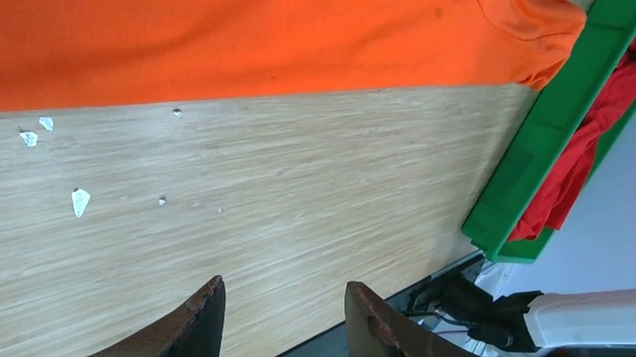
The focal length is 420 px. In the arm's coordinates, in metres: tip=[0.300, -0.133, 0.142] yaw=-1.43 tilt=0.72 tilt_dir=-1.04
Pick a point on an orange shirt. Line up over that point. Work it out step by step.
Orange shirt: at (253, 27)
Spot straight below the gripper: (140, 157)
Error right in the picture ≈ 0.074 m
Error up in the picture ≈ 0.059 m
Picture right, in the arm's axes = (cos(yaw), sin(yaw)) = (cos(-1.43), sin(-1.43)) = (0.140, -0.990)
Picture up, in the arm's axes = (-sin(yaw), cos(yaw)) = (0.990, 0.140)
Move = error right × picture right + error up × picture up = 0.074 × (0.140, -0.990) + 0.059 × (0.990, 0.140) = (0.069, -0.065) m
New position = tip + move = (0.300, -0.133) + (0.069, -0.065) = (0.369, -0.198) m
Length of the move = √(0.069² + (-0.065)²) = 0.095 m
Already lined up (within 0.02 m)? 0.095 ≥ 0.02, so no
